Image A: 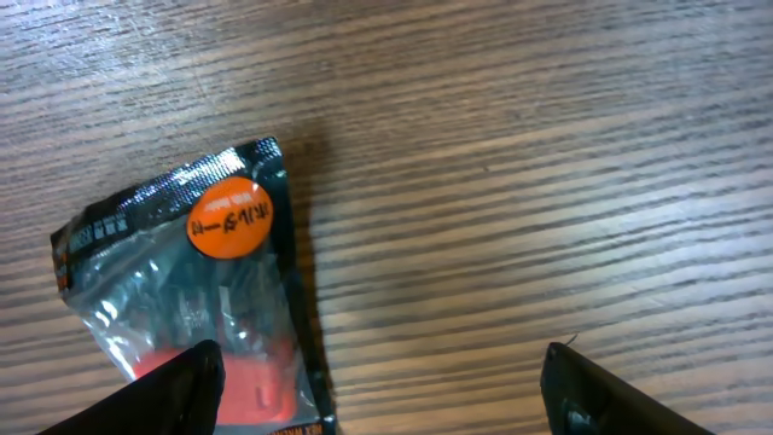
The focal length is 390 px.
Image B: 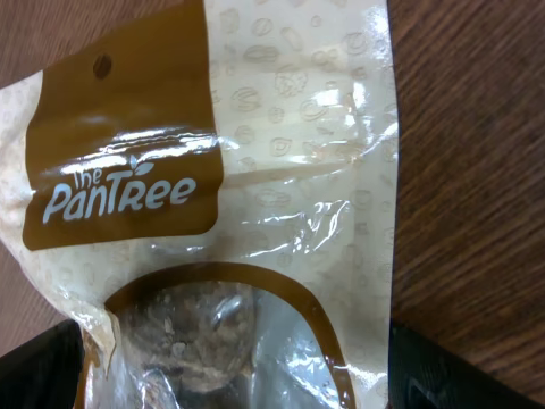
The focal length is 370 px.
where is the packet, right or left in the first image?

Left

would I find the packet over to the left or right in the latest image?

Left

